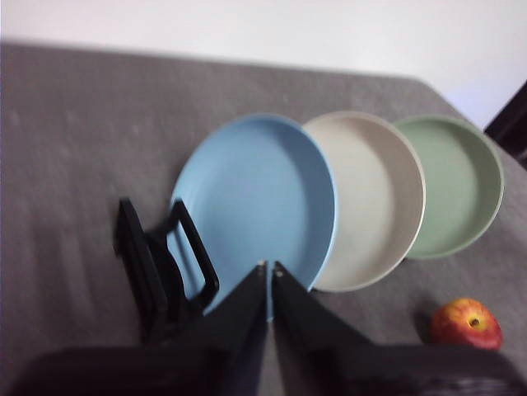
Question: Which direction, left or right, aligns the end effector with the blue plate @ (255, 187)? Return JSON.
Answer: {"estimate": "left"}

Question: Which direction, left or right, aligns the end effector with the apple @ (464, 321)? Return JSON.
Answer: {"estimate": "right"}

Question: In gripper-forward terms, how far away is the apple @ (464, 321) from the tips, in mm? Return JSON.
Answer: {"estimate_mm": 233}

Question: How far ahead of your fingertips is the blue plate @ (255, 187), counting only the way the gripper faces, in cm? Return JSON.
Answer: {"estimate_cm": 24.8}

